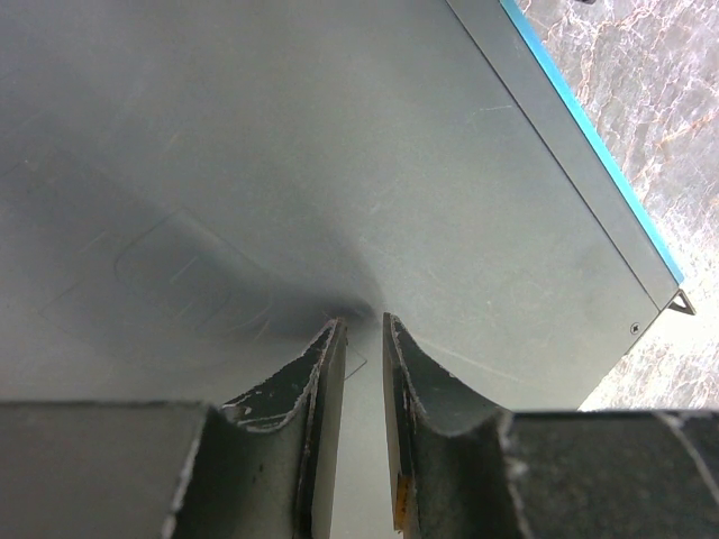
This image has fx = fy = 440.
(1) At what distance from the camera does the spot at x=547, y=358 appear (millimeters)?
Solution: ~213 mm
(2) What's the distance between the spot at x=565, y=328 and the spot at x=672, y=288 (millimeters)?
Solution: ~71 mm
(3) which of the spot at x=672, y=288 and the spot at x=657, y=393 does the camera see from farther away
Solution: the spot at x=657, y=393
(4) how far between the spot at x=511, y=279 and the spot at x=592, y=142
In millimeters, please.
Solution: ~70 mm
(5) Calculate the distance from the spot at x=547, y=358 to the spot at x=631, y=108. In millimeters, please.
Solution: ~135 mm
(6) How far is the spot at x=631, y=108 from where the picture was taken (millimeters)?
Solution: ~224 mm
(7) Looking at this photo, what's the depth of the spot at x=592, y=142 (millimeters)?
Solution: ~192 mm
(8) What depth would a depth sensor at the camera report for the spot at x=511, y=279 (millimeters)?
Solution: ~194 mm
